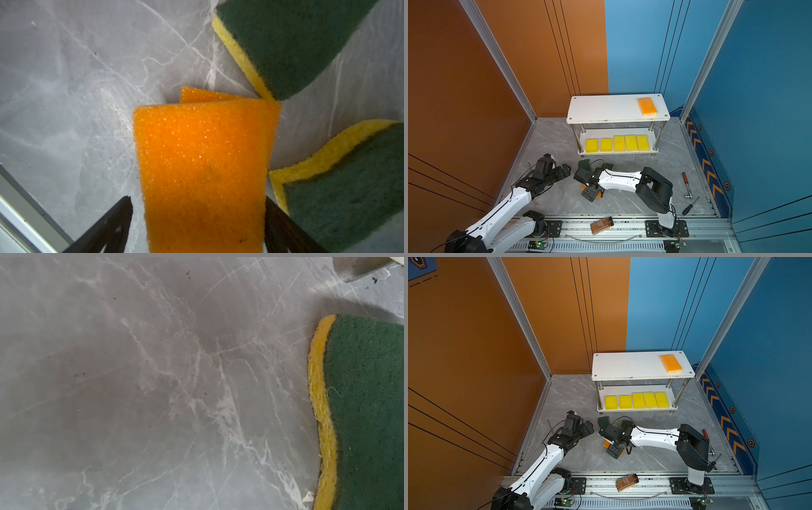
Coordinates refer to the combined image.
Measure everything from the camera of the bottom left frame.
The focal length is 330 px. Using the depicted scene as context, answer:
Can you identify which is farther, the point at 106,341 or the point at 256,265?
the point at 256,265

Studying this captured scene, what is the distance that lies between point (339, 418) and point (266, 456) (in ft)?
0.148

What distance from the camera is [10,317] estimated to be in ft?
0.516

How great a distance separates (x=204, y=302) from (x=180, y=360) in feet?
0.108

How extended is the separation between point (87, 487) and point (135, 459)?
23mm

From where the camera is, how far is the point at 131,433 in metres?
0.170

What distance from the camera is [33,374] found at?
16.0cm

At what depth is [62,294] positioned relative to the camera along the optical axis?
0.534 feet

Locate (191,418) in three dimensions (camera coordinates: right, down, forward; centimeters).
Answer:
(-0.4, 1.6, 17.8)

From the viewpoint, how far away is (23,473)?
15.9cm

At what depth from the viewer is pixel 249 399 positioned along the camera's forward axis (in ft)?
0.614

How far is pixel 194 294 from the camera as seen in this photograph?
18.0 centimetres

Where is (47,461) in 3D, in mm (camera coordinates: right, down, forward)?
(-67, 31, 161)

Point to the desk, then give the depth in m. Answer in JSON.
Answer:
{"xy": [35, 283], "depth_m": 0.160}

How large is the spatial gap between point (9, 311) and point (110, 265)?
48 mm

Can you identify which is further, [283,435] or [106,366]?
[283,435]

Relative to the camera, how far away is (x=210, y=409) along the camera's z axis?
0.594 ft
